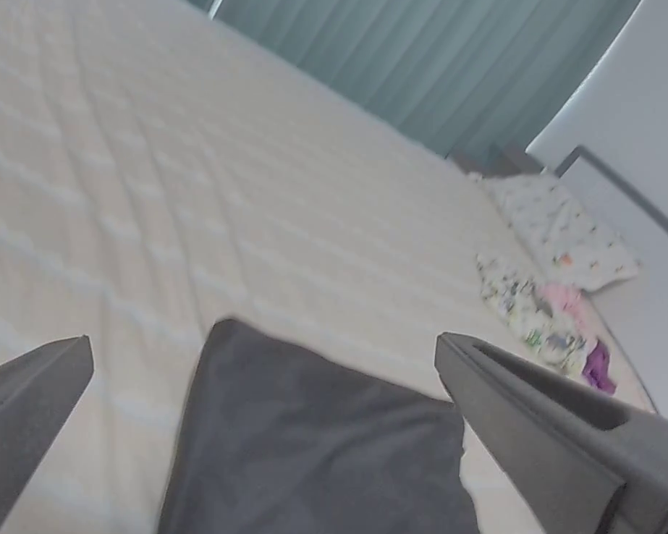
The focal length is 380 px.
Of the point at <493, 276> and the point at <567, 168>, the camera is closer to the point at <493, 276>.
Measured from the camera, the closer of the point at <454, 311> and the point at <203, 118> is the point at <203, 118>.
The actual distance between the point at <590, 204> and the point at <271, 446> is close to 68.6in.
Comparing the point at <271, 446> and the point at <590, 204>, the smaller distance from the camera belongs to the point at <271, 446>.
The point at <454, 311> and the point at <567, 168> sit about 56.4in from each other.
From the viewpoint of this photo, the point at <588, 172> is 62.0in away.
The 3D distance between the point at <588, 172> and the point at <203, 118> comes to 68.1in.
